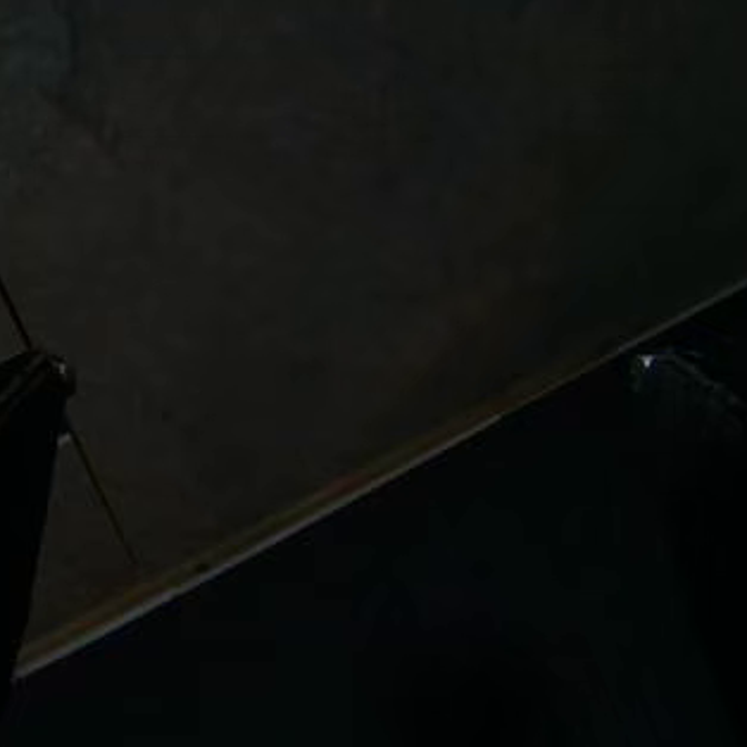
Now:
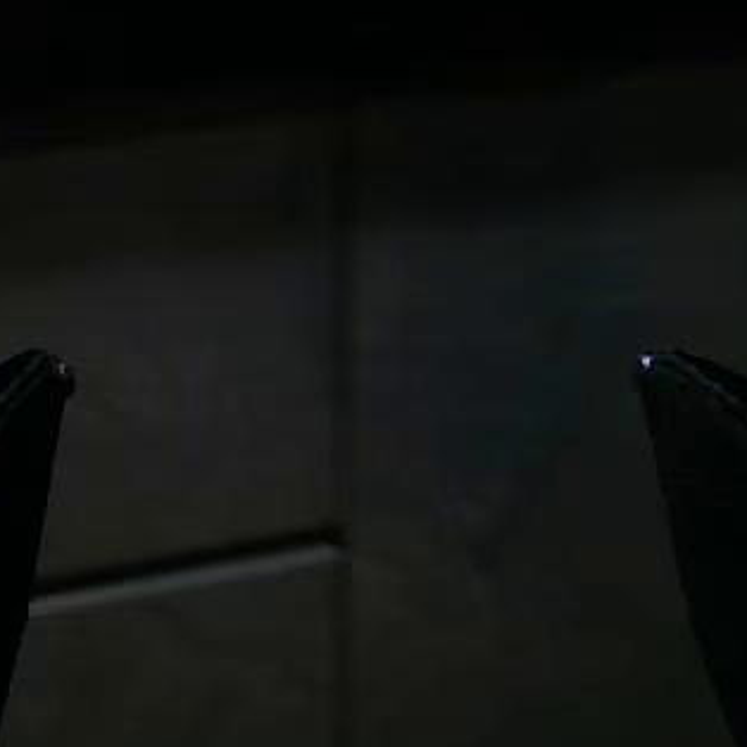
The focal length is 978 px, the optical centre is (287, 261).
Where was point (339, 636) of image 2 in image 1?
out of view
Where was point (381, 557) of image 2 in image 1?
out of view
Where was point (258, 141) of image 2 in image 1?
out of view
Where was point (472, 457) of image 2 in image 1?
[7, 0]
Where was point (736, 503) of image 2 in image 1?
on the gripper
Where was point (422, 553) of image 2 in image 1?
[8, 114]
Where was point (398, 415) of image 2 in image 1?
out of view
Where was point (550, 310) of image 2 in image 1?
out of view
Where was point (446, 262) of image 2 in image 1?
out of view
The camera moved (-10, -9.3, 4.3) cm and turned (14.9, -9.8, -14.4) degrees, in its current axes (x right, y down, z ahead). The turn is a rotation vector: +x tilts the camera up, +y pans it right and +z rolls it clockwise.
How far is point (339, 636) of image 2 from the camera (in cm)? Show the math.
In image 1: out of view, so can't triangulate
Depth by eye ≈ 43.4 cm
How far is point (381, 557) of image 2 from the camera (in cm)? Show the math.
In image 1: out of view, so can't triangulate
Depth by eye ≈ 40.8 cm
